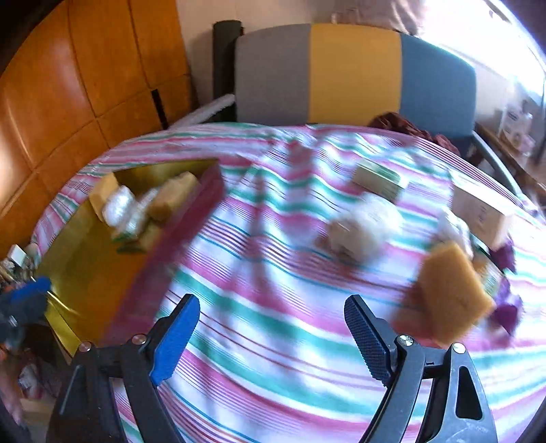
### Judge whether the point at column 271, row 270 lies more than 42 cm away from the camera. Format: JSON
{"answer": false}

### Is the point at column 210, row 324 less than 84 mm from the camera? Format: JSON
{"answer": false}

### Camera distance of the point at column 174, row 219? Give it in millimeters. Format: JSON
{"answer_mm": 176}

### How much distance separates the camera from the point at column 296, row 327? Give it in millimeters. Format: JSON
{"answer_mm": 155}

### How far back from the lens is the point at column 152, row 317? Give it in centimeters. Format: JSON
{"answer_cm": 16.7}

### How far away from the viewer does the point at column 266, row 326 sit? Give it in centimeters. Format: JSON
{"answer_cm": 15.9}

